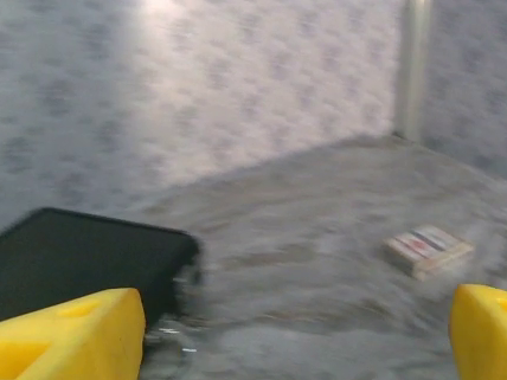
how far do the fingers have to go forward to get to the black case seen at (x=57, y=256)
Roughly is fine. 0.27 m
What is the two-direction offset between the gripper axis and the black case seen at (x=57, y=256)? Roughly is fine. left 0.22 m and down 0.22 m
